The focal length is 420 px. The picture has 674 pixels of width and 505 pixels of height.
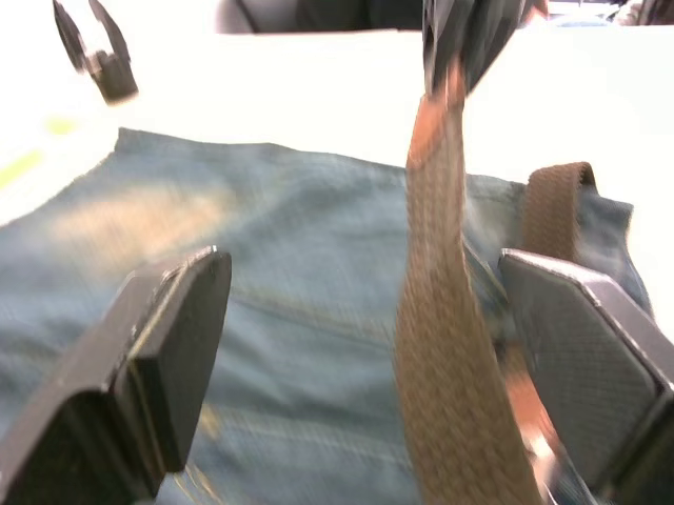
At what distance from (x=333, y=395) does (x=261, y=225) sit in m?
0.153

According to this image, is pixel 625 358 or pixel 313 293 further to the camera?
pixel 313 293

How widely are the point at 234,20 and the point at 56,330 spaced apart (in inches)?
31.19

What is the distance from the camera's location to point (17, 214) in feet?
1.295

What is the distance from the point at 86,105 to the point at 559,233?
1.922ft

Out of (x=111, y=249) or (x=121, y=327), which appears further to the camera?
(x=111, y=249)

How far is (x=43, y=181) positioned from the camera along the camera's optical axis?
443 millimetres

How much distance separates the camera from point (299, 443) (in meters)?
0.185

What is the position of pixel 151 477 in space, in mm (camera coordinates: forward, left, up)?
(66, 30, -36)

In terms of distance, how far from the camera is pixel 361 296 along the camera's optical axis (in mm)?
248

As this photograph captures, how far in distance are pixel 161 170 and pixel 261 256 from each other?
18.7 cm

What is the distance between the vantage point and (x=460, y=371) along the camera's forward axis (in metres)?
0.098

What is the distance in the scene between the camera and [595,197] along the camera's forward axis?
25.8 cm

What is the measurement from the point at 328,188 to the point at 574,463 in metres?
0.275

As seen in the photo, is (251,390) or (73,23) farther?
(73,23)

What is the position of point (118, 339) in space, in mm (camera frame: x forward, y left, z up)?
(60, 32, -13)

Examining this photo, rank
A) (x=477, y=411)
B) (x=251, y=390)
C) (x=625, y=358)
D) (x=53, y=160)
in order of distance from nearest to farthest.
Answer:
(x=625, y=358)
(x=477, y=411)
(x=251, y=390)
(x=53, y=160)

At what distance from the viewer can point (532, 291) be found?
8.8cm

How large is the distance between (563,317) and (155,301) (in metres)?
0.073

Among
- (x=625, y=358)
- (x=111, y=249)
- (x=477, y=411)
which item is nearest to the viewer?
(x=625, y=358)

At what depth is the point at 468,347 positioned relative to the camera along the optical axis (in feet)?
0.321

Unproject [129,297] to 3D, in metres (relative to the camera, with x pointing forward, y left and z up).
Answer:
(0.068, 0.034, -0.007)

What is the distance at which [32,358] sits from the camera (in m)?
0.242
